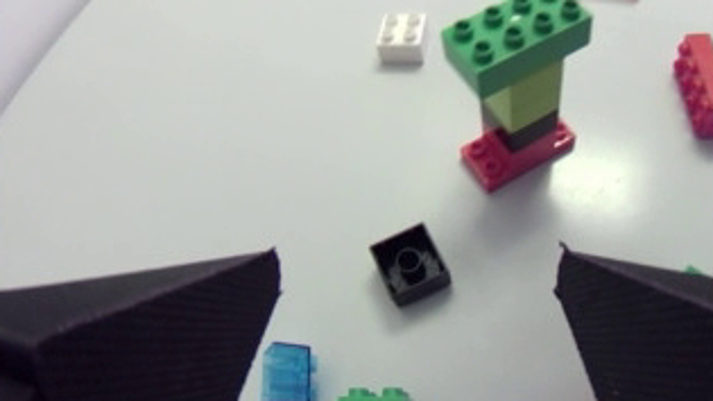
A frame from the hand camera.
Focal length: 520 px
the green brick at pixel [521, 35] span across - 3.4 cm
